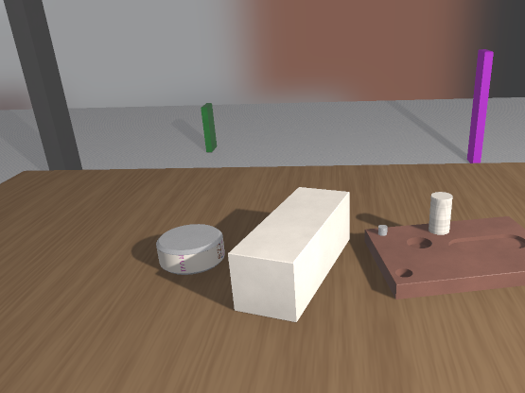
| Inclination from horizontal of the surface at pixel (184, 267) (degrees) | 90 |
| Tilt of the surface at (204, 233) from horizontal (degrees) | 0 |
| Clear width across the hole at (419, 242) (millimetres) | 33 |
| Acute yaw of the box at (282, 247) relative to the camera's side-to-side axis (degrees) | 65 |
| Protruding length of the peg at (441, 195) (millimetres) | 51 |
